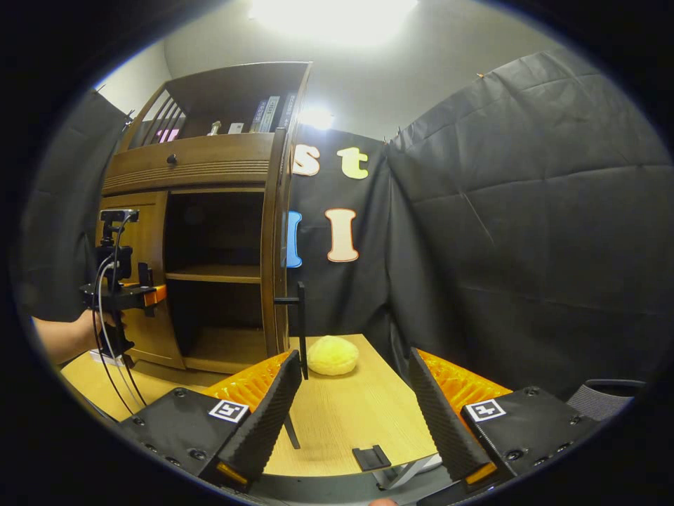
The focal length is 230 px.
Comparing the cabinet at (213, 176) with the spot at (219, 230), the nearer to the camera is the cabinet at (213, 176).
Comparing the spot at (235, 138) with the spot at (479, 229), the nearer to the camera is the spot at (235, 138).
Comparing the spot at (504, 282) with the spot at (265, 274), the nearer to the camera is the spot at (265, 274).
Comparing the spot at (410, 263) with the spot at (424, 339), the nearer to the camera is the spot at (424, 339).
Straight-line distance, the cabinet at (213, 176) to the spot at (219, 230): 40.6 cm.
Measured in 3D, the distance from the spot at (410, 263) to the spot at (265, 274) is 101.3 cm.
